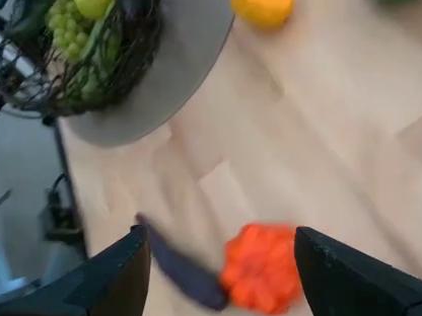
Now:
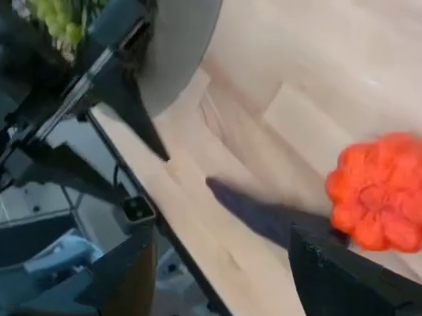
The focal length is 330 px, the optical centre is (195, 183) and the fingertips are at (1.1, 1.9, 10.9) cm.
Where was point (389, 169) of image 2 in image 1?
[269, 248]
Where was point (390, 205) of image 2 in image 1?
[262, 274]
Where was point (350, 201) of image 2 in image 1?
[237, 263]
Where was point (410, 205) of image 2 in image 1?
[275, 279]
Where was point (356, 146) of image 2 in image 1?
[254, 224]
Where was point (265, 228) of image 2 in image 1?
[170, 270]
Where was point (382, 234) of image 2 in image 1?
[252, 295]
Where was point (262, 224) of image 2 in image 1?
[169, 266]
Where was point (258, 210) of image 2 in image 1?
[169, 253]
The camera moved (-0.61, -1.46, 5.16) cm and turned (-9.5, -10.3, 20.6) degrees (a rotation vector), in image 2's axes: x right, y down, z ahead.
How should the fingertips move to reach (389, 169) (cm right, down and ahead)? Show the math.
Same point in image 1: (269, 248)
Lens distortion: small
Without the rotation = (269, 248) rotated by (9.5, 10.3, -20.6) degrees = (342, 153)
Shift in x = 342 - 389 = -47 px
Pixels from centre = 342 - 195 = 147 px
Depth = (focal length × move right - pixels from centre × move ahead) / shift = (330 × (-0.61) - 147 × 5.16) / (-47) = (-201.3 - 758.52) / (-47) = -959.82 / (-47) = 20.4 cm
Right of the camera = (x - centre x) × depth / focal length = (389 - 195) × 20.4 / 330 = 12.0 cm
Down from the camera = (y - centre y) × depth / focal length = (169 - 183) × 20.4 / 330 = -0.9 cm
Offset = (right, down, depth) - fingertips = (12.0, -0.9, 20.4) - (1.1, 1.9, 10.9) = (10.9, -2.8, 9.5) cm
If I closed now, would that point be between the fingertips? no
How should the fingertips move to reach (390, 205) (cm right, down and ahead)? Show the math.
Same point in image 1: (262, 274)
Lens distortion: small
Without the rotation = (262, 274) rotated by (9.5, 10.3, -20.6) degrees = (343, 181)
Shift in x = 343 - 390 = -47 px
Pixels from centre = 343 - 195 = 148 px
Depth = (focal length × move right - pixels from centre × move ahead) / shift = (330 × (-0.61) - 148 × 5.16) / (-47) = (-201.3 - 763.68) / (-47) = -964.98 / (-47) = 20.5 cm
Right of the camera = (x - centre x) × depth / focal length = (390 - 195) × 20.5 / 330 = 12.1 cm
Down from the camera = (y - centre y) × depth / focal length = (205 - 183) × 20.5 / 330 = 1.4 cm
Offset = (right, down, depth) - fingertips = (12.1, 1.4, 20.5) - (1.1, 1.9, 10.9) = (11.0, -0.5, 9.6) cm
If I closed now, would that point be between the fingertips? no
